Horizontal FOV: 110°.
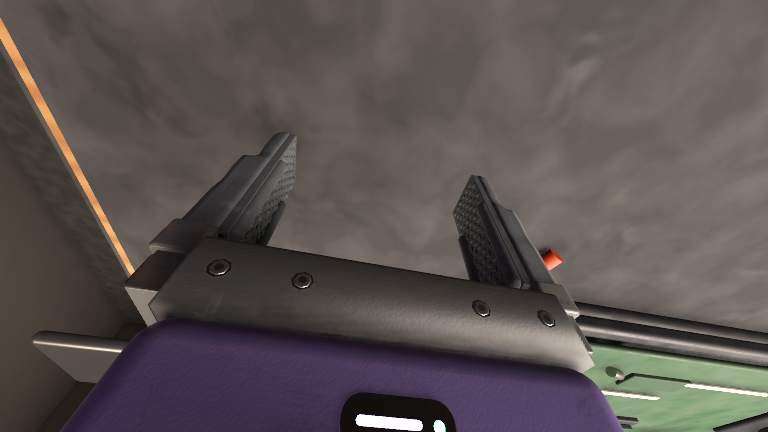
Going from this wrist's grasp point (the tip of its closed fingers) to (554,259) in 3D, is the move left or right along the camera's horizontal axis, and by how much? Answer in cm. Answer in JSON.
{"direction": "right", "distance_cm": 14.9}

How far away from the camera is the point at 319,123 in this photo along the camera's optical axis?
0.575 ft

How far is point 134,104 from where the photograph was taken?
16.9 cm

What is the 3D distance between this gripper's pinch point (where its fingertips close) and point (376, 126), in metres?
0.044

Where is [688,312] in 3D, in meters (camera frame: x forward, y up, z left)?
(0.302, -0.108, -0.342)

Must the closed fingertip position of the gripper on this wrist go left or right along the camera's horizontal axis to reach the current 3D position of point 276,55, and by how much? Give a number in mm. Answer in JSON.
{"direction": "left", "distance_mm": 59}

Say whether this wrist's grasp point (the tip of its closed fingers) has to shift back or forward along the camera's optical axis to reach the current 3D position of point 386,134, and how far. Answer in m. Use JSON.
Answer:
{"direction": "forward", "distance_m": 0.027}

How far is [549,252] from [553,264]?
1.1 cm

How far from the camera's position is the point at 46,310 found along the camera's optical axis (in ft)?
4.007

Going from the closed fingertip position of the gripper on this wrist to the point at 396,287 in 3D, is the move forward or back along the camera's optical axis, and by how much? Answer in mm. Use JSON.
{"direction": "back", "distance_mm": 87}

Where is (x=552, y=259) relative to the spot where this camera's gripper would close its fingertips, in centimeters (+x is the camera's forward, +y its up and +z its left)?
(8.3, -6.0, -14.8)

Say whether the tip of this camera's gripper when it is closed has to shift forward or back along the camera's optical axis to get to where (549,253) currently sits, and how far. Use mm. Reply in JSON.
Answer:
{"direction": "forward", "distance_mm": 85}

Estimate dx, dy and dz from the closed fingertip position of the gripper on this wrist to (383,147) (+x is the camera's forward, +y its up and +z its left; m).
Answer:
(0.033, 0.025, -0.001)

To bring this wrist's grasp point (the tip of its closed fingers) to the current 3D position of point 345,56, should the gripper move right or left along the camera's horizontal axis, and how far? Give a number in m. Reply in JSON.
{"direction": "left", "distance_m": 0.020}

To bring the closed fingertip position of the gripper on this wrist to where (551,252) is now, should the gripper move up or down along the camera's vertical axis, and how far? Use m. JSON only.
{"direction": "down", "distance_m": 0.054}

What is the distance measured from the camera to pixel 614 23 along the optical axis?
140mm

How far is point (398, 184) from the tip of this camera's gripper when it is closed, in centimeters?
5.3

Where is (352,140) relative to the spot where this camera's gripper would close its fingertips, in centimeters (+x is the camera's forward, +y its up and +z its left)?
(3.0, 2.9, 2.0)
